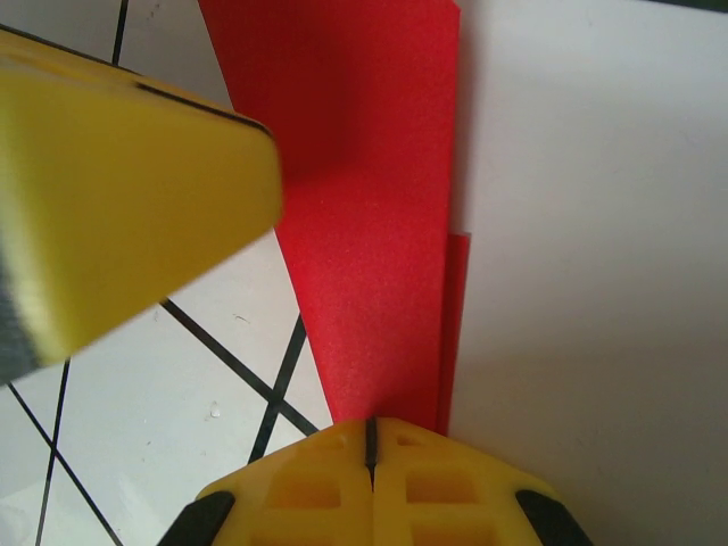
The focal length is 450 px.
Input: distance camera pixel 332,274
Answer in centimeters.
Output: 9.4 cm, roughly.
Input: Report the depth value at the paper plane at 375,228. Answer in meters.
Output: Roughly 0.087 m from the viewpoint.
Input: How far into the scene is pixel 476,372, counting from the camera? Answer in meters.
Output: Roughly 0.081 m.
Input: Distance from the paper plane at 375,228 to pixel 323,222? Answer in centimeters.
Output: About 1.3 cm apart.
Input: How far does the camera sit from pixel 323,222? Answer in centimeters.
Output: The depth is 9.3 cm.
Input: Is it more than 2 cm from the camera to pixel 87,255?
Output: Yes
